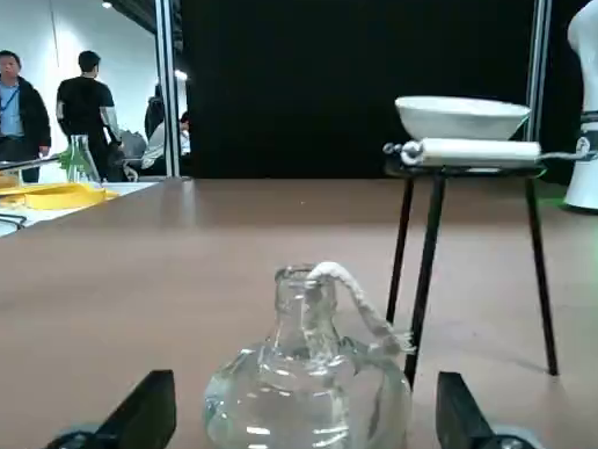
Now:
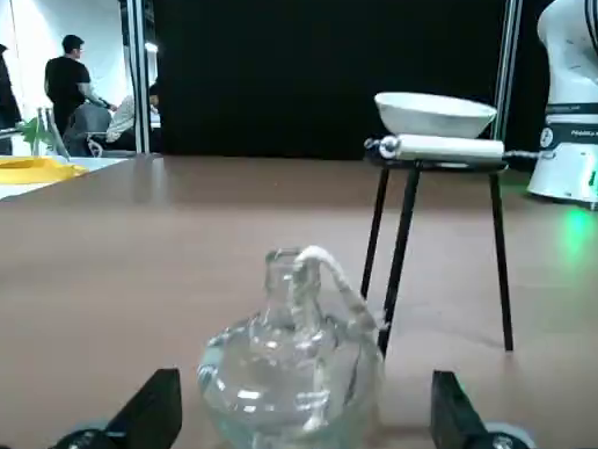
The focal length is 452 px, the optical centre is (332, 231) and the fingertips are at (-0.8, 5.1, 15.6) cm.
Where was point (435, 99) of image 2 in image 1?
[461, 101]
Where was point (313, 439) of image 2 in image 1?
out of view
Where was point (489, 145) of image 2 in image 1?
[523, 147]
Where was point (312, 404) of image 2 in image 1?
[329, 440]
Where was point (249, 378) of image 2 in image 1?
[258, 411]
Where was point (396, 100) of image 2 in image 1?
[419, 103]
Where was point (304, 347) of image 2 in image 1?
[319, 375]
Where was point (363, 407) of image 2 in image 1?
[388, 443]
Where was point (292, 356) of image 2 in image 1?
[306, 385]
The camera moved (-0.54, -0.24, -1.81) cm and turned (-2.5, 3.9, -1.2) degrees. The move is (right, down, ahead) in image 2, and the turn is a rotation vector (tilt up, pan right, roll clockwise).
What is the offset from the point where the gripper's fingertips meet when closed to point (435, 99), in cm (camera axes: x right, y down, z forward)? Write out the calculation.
Same point in image 1: (461, 101)
Lens distortion: small
Without the rotation = (461, 101) rotated by (2.5, -3.9, 1.2) degrees = (433, 84)
Disparity in y = 84 − 99 = -15 px
Pixels from centre = 84 − 231 = -147 px
Depth = (focal length × move down − pixels from centre × move ahead) ÷ disparity = (452 × (-0.24) − (-147) × (-1.81)) ÷ (-15) = (-108.48 − 266.07) ÷ (-15) = -374.55 ÷ (-15) = 25.0 cm
Right of the camera = (x − centre x) × depth ÷ focal length = (435 − 332) × 25.0 ÷ 452 = 5.7 cm
Down from the camera = (y − centre y) × depth ÷ focal length = (99 − 231) × 25.0 ÷ 452 = -7.3 cm
Offset = (right, down, depth) − fingertips = (5.7, -7.3, 25.0) − (-0.8, 5.1, 15.6) = (6.5, -12.4, 9.4) cm
Would the fingertips close on that exact spot? no
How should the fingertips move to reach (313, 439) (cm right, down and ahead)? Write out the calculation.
Same point in image 1: out of view, so can't triangulate
Depth ≈ 16.7 cm
Right of the camera = (x − centre x) × depth ÷ focal length = (313 − 332) × 16.7 ÷ 452 = -0.7 cm
Down from the camera = (y − centre y) × depth ÷ focal length = (439 − 231) × 16.7 ÷ 452 = 7.7 cm
Offset = (right, down, depth) − fingertips = (-0.7, 7.7, 16.7) − (-0.8, 5.1, 15.6) = (0.1, 2.6, 1.1) cm
Would the fingertips close on that exact spot? no
